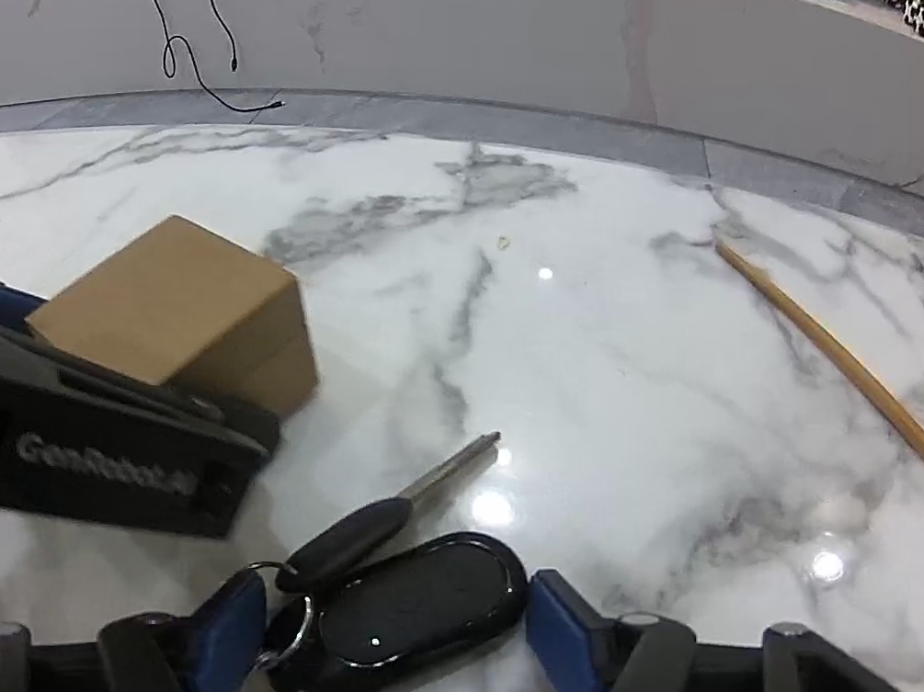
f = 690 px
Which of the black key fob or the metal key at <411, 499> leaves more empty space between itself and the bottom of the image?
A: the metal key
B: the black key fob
A: the metal key
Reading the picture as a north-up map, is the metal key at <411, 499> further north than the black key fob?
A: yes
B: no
A: yes
